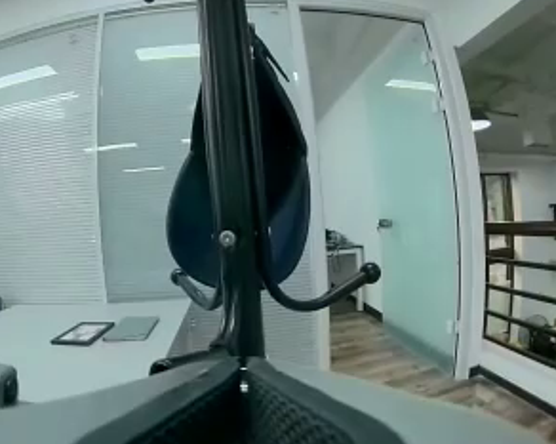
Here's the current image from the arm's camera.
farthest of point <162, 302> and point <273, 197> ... Point <162, 302>.
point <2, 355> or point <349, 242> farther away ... Point <349, 242>.
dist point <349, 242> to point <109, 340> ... 2.45 m.
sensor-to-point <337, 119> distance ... 2.37 m.
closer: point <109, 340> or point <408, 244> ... Point <109, 340>.
